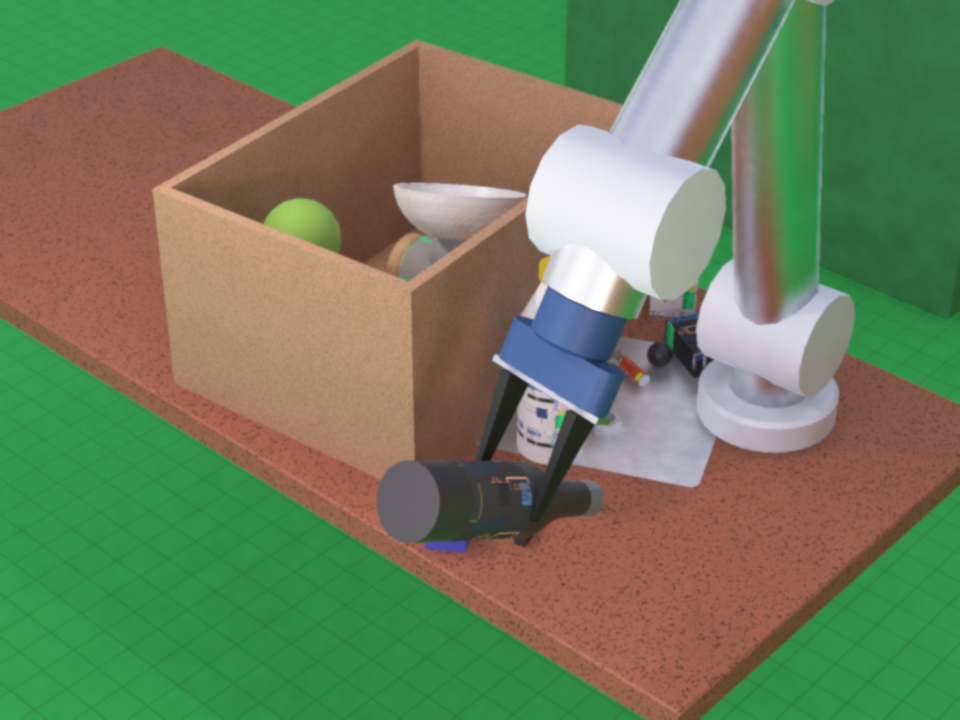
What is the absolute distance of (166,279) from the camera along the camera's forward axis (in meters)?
1.745

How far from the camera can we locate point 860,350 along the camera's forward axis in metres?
2.997

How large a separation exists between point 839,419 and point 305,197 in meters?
0.579

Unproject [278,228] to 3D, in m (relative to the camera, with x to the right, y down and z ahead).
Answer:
(-0.188, -0.123, 1.716)

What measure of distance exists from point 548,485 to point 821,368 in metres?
0.419

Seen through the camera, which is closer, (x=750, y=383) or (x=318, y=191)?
(x=750, y=383)

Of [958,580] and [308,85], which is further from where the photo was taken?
[308,85]

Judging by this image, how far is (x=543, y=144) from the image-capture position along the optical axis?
190.6cm

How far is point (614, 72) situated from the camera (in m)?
3.343

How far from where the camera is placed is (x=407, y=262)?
1.892 m

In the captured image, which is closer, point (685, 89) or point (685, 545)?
point (685, 89)

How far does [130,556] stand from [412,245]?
88.6 centimetres

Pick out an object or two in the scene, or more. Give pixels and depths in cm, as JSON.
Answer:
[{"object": "bowl", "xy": [453, 209], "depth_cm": 173.2}, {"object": "battery", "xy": [630, 368], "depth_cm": 181.8}]

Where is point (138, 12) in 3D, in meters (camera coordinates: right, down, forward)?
(-0.760, -0.773, 4.087)

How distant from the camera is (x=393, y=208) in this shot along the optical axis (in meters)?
2.012

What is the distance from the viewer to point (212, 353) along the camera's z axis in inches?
69.15

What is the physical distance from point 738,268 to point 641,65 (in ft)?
5.568

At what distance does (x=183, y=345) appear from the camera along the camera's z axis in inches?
70.01
